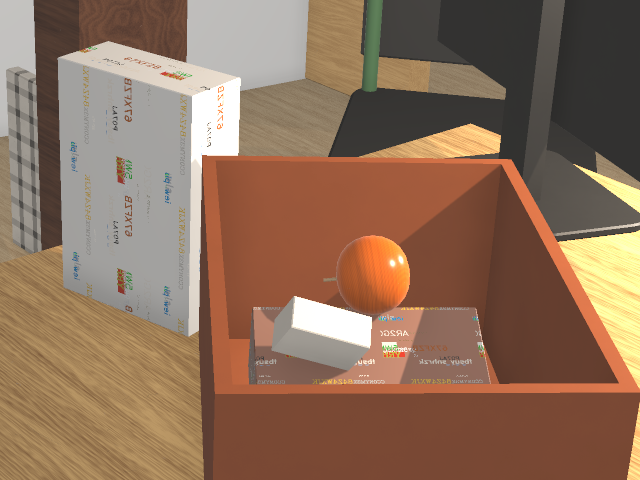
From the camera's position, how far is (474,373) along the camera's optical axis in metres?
1.101

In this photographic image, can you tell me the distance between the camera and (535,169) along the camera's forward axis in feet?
5.109

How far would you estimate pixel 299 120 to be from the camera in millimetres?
3872

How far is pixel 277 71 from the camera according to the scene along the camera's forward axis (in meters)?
4.113

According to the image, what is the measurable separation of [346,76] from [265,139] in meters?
0.427

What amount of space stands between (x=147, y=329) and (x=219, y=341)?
37.3 cm

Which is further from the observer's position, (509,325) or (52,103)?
(52,103)

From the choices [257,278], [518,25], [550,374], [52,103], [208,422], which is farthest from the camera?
[52,103]

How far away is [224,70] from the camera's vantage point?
13.123 feet

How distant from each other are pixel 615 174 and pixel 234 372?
255.7 cm

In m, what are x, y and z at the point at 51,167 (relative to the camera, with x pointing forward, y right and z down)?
(2.881, -0.525, -0.142)

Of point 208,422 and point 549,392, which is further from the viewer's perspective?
point 208,422

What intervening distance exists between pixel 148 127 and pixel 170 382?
0.698 feet

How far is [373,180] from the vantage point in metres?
1.227

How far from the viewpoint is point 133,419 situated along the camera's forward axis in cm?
115.8

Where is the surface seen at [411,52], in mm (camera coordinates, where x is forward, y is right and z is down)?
(2679, 166, -341)

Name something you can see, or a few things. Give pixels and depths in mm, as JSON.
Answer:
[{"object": "monitor", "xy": [565, 86], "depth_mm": 1504}]

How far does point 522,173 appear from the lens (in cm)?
155.5
